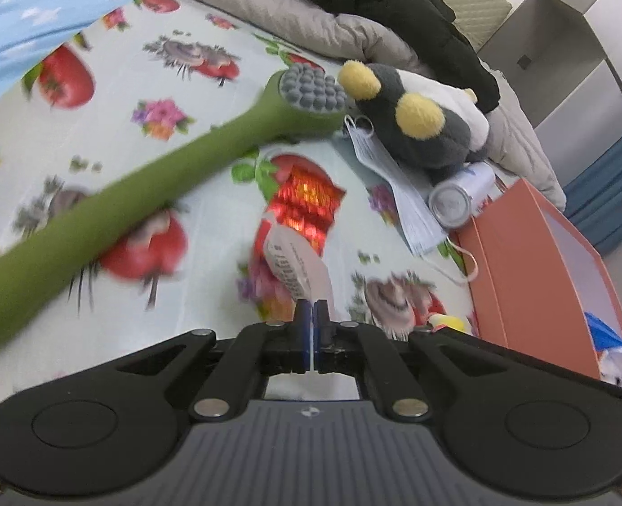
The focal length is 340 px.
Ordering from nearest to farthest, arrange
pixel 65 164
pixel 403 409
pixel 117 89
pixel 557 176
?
pixel 403 409, pixel 65 164, pixel 117 89, pixel 557 176

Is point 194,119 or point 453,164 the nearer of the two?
point 194,119

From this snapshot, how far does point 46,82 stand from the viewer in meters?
0.180

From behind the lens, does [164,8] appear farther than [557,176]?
No

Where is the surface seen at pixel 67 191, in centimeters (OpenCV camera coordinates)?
(-16.8, -3.9, 18.5)

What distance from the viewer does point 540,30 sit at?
1.417m

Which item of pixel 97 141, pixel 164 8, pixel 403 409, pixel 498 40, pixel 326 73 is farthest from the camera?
pixel 498 40

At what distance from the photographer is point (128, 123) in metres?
0.241

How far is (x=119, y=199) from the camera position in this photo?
0.181m

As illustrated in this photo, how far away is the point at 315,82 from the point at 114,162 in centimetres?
23.5

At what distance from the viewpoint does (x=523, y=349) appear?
0.273 meters

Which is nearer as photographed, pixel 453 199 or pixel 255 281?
pixel 255 281

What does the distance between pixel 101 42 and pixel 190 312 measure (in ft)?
0.964

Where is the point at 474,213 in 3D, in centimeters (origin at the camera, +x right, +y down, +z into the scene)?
(21.5, -4.9, 40.4)

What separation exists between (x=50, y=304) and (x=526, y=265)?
409mm

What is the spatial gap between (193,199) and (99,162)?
0.265 ft

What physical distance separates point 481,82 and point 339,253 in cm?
49.8

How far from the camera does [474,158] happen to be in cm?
48.8

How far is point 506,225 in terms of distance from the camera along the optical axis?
35.0cm

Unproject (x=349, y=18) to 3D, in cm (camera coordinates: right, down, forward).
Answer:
(7.0, -41.6, 49.2)

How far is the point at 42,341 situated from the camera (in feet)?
0.442

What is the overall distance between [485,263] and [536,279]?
0.253 feet

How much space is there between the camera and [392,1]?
482 mm
